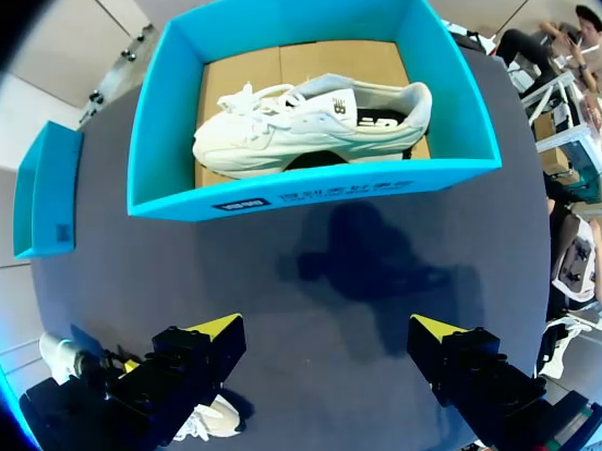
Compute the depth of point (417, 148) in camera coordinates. About 11.6 inches.
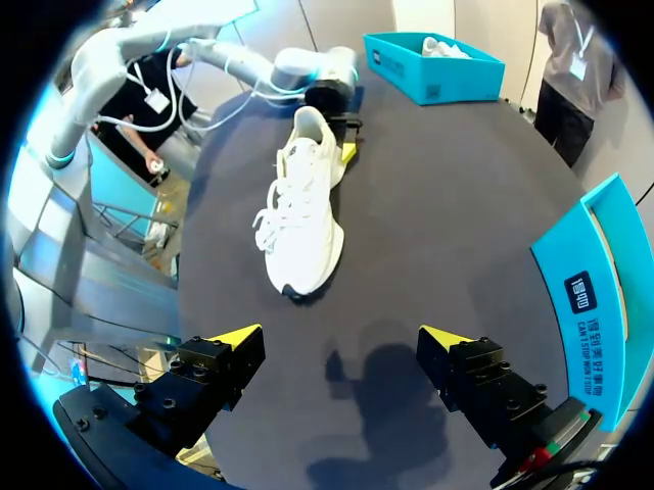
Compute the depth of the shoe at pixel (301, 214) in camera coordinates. About 10.4 inches.
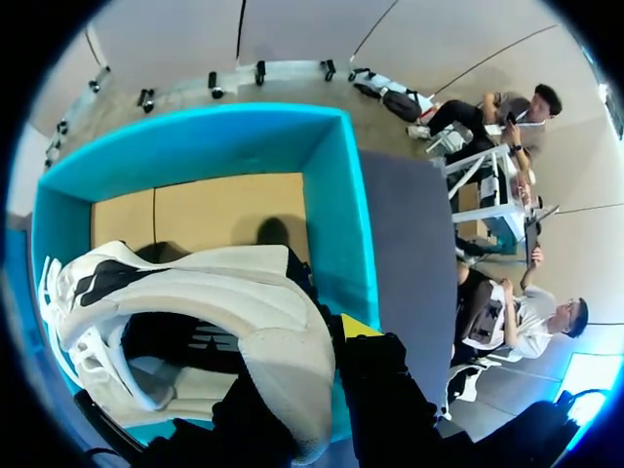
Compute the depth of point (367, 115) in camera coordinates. About 50.2 inches.
